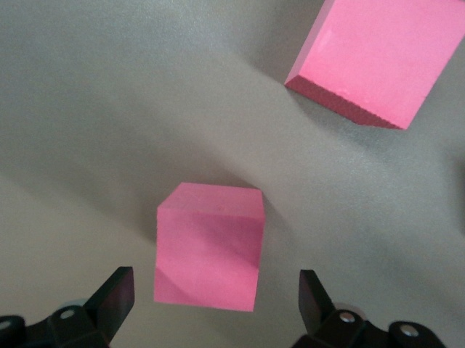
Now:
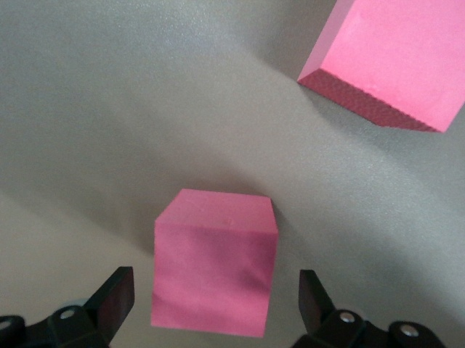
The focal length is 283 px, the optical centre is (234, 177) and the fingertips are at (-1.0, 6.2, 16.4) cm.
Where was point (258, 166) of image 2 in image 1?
[250, 161]
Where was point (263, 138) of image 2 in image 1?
[254, 136]
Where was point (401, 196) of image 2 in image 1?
[380, 188]
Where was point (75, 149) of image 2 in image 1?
[83, 146]
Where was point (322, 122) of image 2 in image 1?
[307, 121]
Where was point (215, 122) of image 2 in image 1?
[211, 122]
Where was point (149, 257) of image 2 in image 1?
[150, 243]
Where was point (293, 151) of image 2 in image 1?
[281, 147]
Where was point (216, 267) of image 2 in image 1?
[210, 248]
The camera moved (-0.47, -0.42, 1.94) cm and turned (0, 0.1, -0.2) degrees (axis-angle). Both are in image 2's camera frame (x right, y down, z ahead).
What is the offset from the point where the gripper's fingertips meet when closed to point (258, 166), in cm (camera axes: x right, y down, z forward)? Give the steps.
Match in image 1: (250, 161)
Lens distortion: small
Corrected for the turn = (250, 161) rotated by (0, -0.1, 0.2) degrees = (250, 161)
Shift in x = 250 - 258 = -8 px, too small to triangulate
Depth by eye ≈ 18.4 cm
Right of the camera = (x - centre x) * depth / focal length = (258 - 234) * 18.4 / 283 = 1.6 cm
Down from the camera = (y - centre y) * depth / focal length = (166 - 177) * 18.4 / 283 = -0.7 cm
Offset = (right, down, depth) - fingertips = (1.6, -0.7, 18.4) - (-1.0, 6.2, 16.4) = (2.6, -6.9, 2.0) cm
Between the fingers? no
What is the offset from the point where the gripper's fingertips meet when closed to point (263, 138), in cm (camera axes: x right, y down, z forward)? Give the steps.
Match in image 1: (254, 136)
Lens distortion: small
Corrected for the turn = (254, 136) rotated by (0, -0.1, 0.2) degrees = (254, 136)
Shift in x = 254 - 263 = -9 px, too small to triangulate
Depth by eye ≈ 18.0 cm
Right of the camera = (x - centre x) * depth / focal length = (263 - 234) * 18.0 / 283 = 1.8 cm
Down from the camera = (y - centre y) * depth / focal length = (138 - 177) * 18.0 / 283 = -2.5 cm
Offset = (right, down, depth) - fingertips = (1.8, -2.5, 18.0) - (-1.0, 6.2, 16.4) = (2.8, -8.7, 1.6) cm
Between the fingers? no
